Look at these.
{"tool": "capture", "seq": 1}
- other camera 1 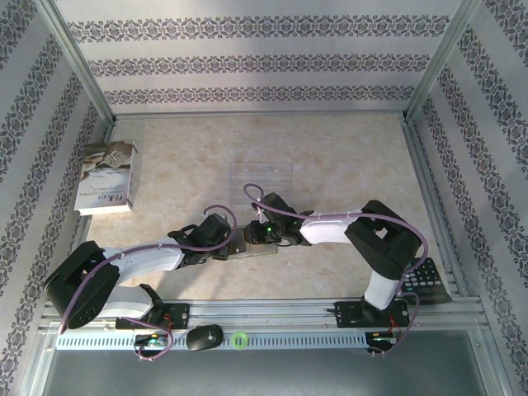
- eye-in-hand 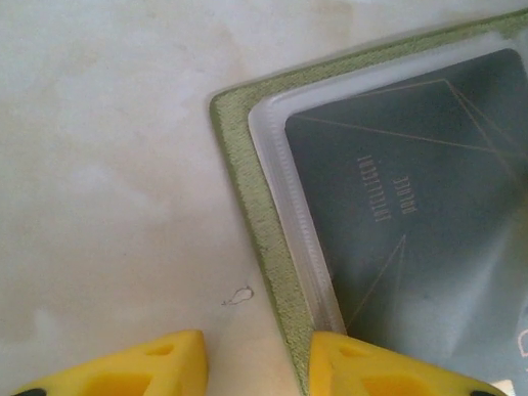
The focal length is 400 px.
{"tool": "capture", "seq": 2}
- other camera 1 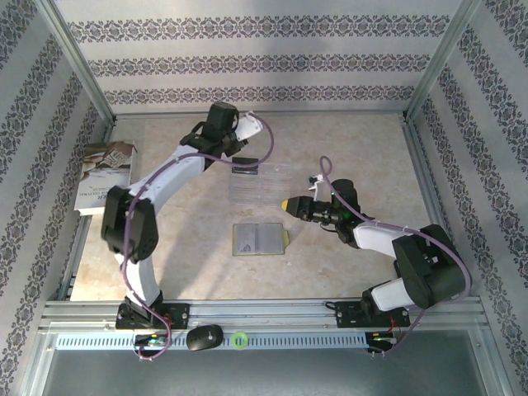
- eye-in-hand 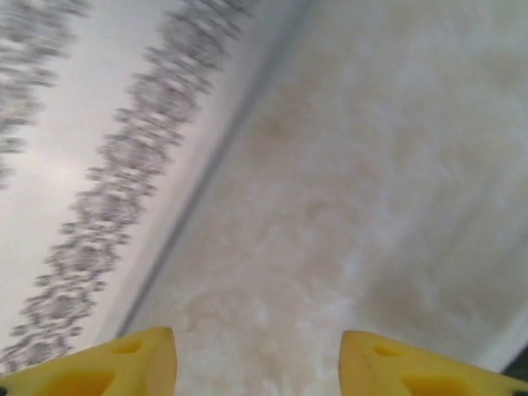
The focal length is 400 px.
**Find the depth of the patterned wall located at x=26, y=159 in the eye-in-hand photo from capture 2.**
Roughly 32.3 cm

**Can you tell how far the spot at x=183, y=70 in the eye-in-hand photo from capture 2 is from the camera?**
Roughly 37.5 cm

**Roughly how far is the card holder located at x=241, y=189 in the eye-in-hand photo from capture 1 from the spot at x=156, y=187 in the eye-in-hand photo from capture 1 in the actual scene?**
Roughly 2.0 cm

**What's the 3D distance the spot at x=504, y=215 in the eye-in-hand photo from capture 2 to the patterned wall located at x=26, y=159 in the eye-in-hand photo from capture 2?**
Roughly 35.3 cm

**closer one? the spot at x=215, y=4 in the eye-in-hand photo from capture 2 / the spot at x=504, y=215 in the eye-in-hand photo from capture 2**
The spot at x=504, y=215 in the eye-in-hand photo from capture 2

